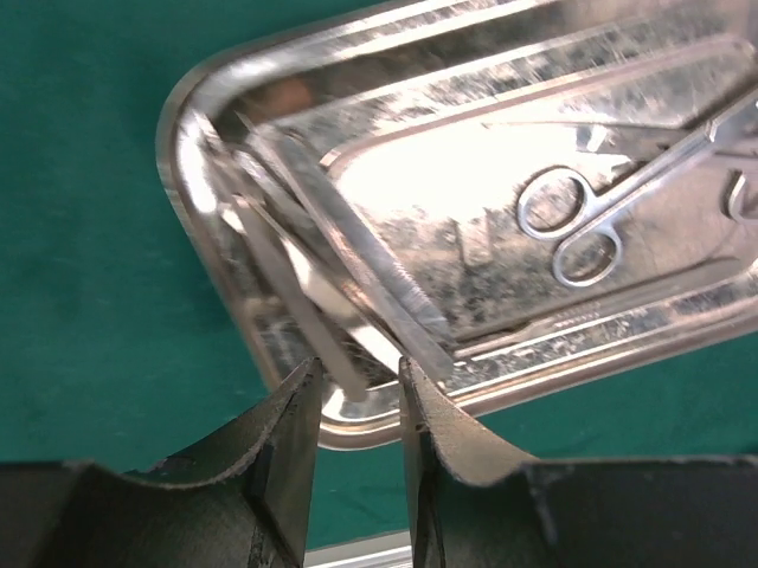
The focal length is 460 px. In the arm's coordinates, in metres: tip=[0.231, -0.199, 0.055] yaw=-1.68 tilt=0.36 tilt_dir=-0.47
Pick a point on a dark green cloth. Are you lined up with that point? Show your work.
Dark green cloth: pixel (124, 361)
Going straight down, the gripper lands at: (351, 302)
Gap right in the picture ≈ -0.088 m
Gap up in the picture ≈ -0.020 m
Picture right, in the arm's axes = (cos(yaw), sin(yaw)) = (cos(-1.68), sin(-1.68)) = (-0.109, -0.994)
Picture up, in the arm's axes = (-sin(yaw), cos(yaw)) = (0.994, -0.109)
Move = gap right * picture right + gap up * picture up = -0.088 * (-0.109, -0.994) + (-0.020) * (0.994, -0.109) = (-0.010, 0.090) m
New position = tip + move = (0.231, -0.199) + (-0.010, 0.090) = (0.221, -0.109) m
Distance to move = sqrt((-0.010)^2 + 0.090^2) = 0.091 m
Lined up (within 0.02 m)? 0.091 >= 0.02, so no
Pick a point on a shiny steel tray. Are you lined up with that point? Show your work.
Shiny steel tray: pixel (430, 107)
Going straight down, the gripper lands at: (351, 302)
Gap right in the picture ≈ 0.027 m
Gap up in the picture ≈ 0.072 m
Picture right, in the arm's axes = (cos(yaw), sin(yaw)) = (cos(-1.68), sin(-1.68)) = (-0.109, -0.994)
Picture up, in the arm's axes = (-sin(yaw), cos(yaw)) = (0.994, -0.109)
Move = gap right * picture right + gap up * picture up = 0.027 * (-0.109, -0.994) + 0.072 * (0.994, -0.109) = (0.069, -0.035) m
New position = tip + move = (0.231, -0.199) + (0.069, -0.035) = (0.300, -0.234) m
Distance to move = sqrt(0.069^2 + (-0.035)^2) = 0.077 m
Lined up (within 0.02 m)? 0.077 >= 0.02, so no
